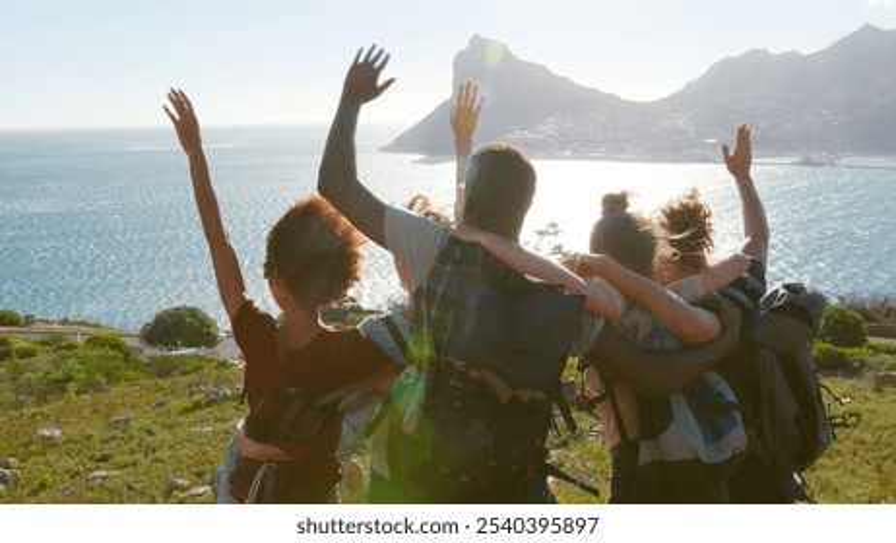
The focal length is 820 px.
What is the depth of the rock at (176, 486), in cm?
1089.1
